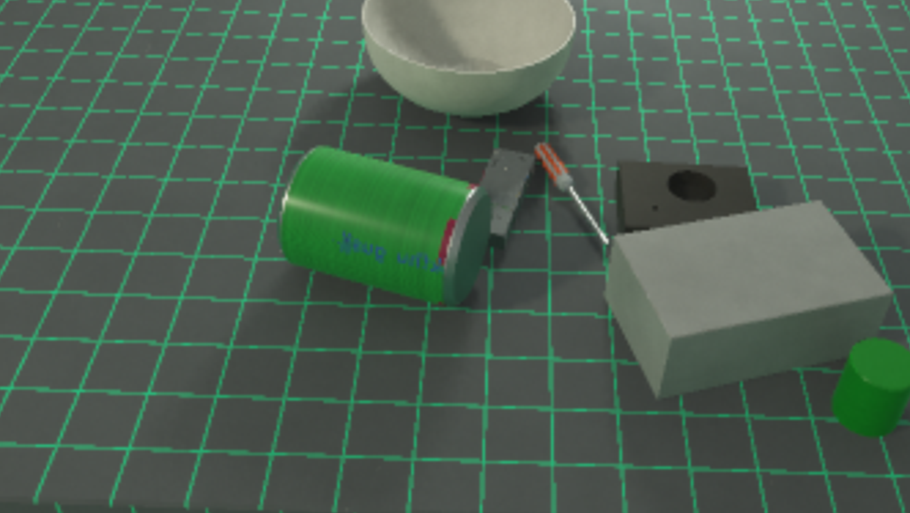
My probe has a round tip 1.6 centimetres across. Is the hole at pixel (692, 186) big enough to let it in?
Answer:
Yes
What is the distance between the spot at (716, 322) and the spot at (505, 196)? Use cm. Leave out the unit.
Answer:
18.9
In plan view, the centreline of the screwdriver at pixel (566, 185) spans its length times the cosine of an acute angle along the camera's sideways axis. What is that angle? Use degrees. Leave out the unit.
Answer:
70
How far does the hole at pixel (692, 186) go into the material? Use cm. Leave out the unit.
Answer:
1.2
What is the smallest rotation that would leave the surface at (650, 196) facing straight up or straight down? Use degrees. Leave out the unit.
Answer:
0
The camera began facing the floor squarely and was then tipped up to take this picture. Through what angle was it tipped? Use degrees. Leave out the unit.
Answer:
47
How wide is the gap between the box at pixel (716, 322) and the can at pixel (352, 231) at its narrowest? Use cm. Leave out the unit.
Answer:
7.7
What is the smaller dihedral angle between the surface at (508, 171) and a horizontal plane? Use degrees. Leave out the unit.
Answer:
0
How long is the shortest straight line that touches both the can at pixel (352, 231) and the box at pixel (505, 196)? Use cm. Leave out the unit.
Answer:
1.1
